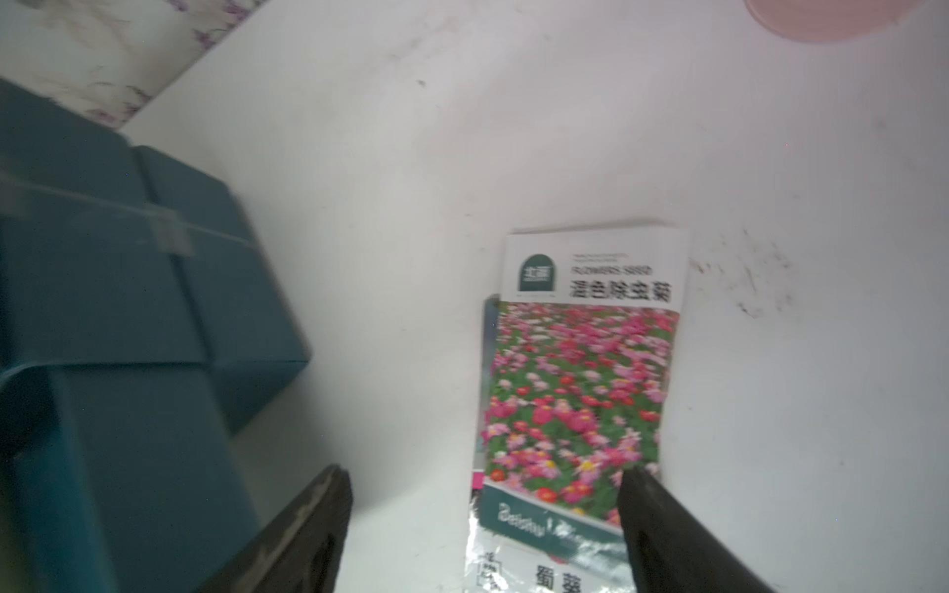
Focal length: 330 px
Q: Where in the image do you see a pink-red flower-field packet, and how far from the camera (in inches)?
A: (581, 385), 7.5 inches
